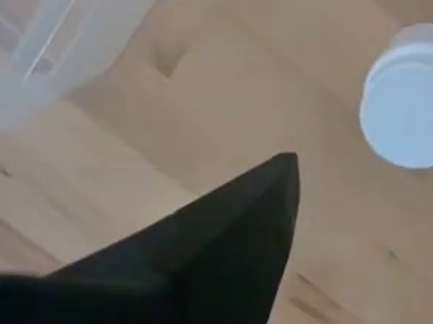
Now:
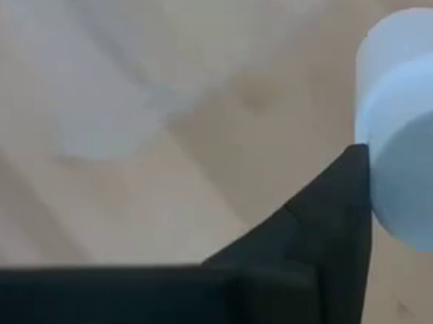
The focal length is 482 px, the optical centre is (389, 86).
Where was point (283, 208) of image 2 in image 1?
on the gripper
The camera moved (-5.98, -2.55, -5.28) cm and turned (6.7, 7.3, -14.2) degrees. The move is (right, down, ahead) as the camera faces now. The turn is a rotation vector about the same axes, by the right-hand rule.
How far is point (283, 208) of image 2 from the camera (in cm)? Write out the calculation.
In image 1: it moves with the camera, so can't triangulate
Depth by eye ≈ 7.1 cm
